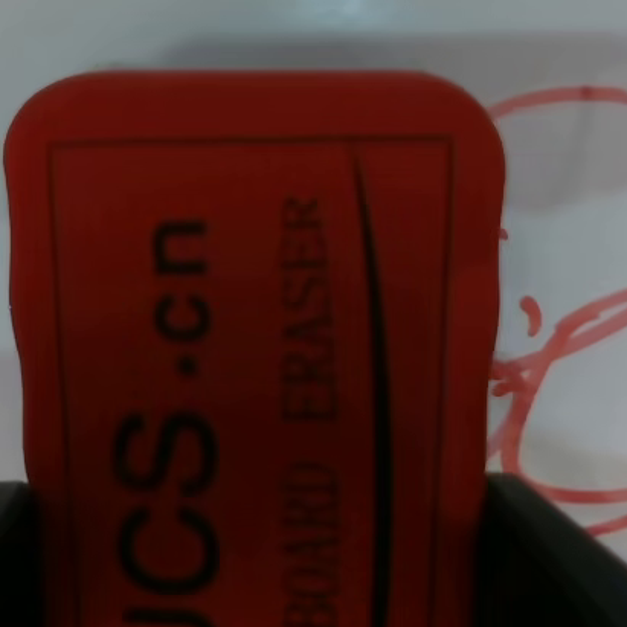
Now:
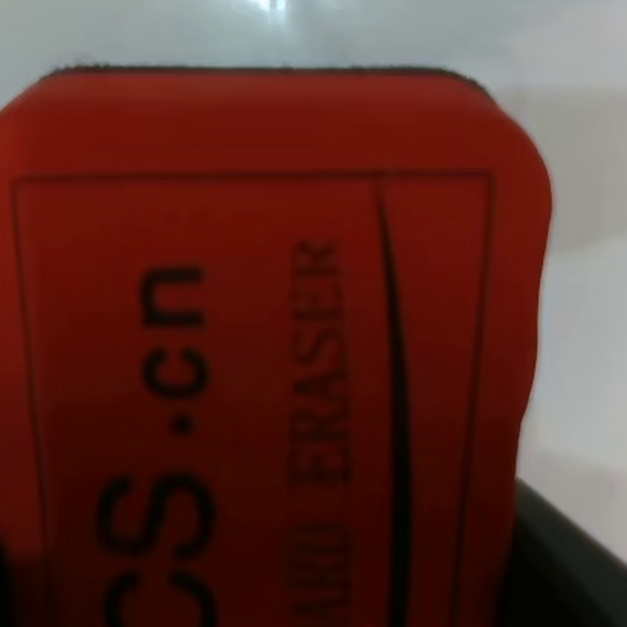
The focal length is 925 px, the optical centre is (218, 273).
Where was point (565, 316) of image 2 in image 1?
out of view
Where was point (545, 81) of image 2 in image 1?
out of view
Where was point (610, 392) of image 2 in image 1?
out of view
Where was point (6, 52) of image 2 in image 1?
out of view
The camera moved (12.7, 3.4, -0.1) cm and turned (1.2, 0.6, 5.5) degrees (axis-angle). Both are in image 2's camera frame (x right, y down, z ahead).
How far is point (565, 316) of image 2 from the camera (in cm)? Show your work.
In image 1: out of view, so can't triangulate
Estimated depth ≈ 17.9 cm
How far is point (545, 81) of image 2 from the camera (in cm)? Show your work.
In image 1: out of view, so can't triangulate
Estimated depth ≈ 16.8 cm
